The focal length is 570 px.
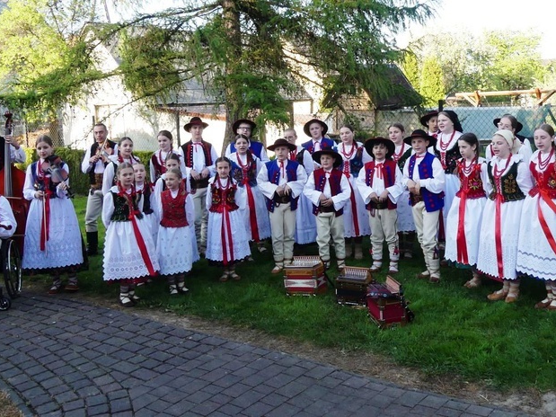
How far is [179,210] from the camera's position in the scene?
6.77 metres

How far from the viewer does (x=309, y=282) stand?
259 inches

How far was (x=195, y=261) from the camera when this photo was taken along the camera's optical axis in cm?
748

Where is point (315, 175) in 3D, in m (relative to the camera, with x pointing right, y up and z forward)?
(0.49, 0.42, 7.41)

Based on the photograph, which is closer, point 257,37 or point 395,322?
point 395,322

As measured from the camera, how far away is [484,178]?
20.5 feet

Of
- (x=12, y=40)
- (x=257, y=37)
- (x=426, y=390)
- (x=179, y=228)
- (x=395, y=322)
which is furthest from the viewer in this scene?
(x=12, y=40)

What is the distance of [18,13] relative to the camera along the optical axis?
24.1 metres

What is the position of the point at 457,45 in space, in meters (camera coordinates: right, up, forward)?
(16.18, 14.69, 51.73)

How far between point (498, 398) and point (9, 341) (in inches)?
176

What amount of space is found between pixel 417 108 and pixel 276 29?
2.87 metres

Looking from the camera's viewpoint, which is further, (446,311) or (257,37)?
(257,37)

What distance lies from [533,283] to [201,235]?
461 centimetres

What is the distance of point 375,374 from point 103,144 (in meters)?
5.48

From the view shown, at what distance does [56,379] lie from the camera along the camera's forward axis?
469 centimetres

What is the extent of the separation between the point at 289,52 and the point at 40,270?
572 centimetres

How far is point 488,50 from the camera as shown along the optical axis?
52795mm

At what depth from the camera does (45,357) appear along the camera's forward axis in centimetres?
517

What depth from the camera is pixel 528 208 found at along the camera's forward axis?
5816 mm

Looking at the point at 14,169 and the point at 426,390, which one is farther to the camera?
the point at 14,169

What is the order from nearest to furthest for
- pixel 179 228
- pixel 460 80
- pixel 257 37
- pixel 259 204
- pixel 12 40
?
1. pixel 179 228
2. pixel 259 204
3. pixel 257 37
4. pixel 12 40
5. pixel 460 80

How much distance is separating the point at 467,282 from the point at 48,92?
747cm

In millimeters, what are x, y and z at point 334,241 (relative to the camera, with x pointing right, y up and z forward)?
(740, -429, 7498)
